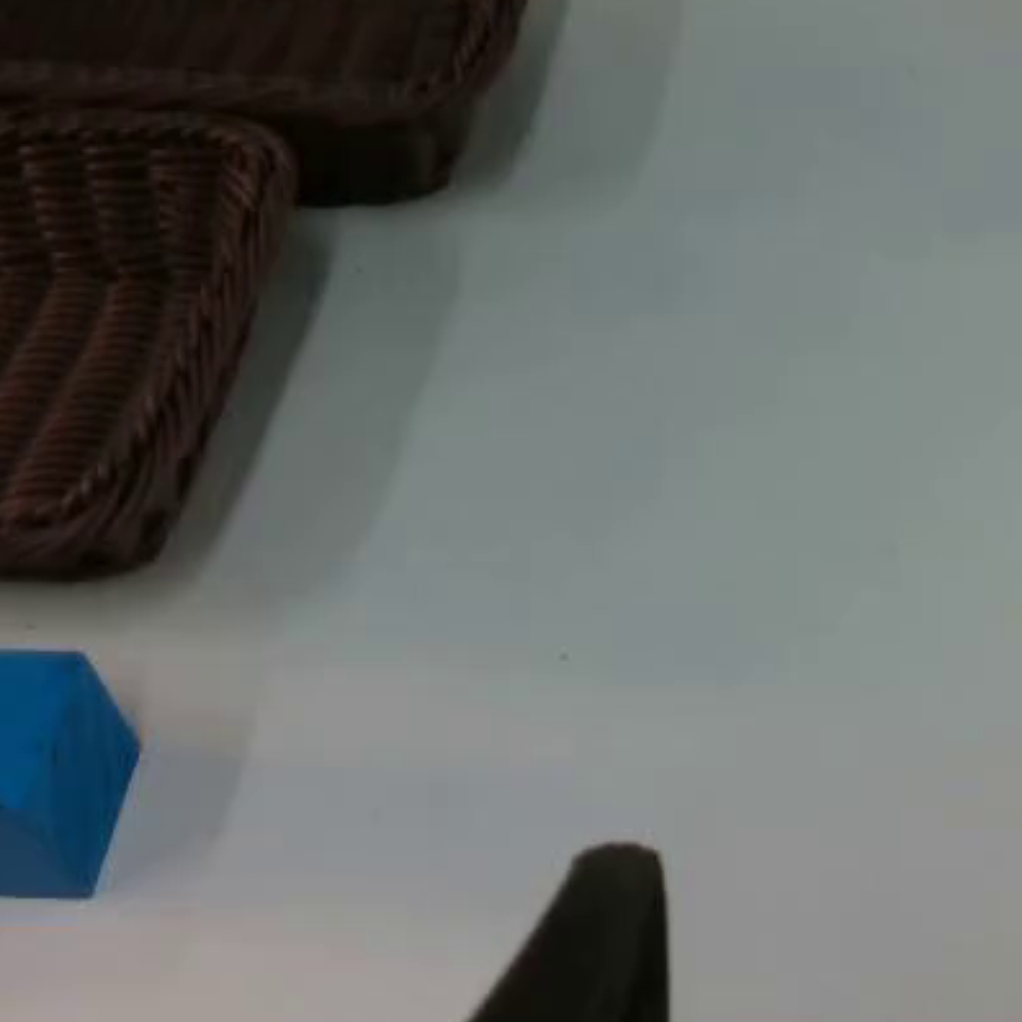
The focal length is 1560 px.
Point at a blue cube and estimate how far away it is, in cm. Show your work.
Position in the image: (9, 776)
Opposite edges: (25, 652), (25, 897)
Size in pixels = 897 − 652 = 245 px
Real size ≈ 6.6 cm
Depth = focal length × real size ÷ size in pixels = 1560 × 6.6 ÷ 245 = 42.0 cm
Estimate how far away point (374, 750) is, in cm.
45.8
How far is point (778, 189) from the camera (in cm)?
61.7
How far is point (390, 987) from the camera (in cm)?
41.1
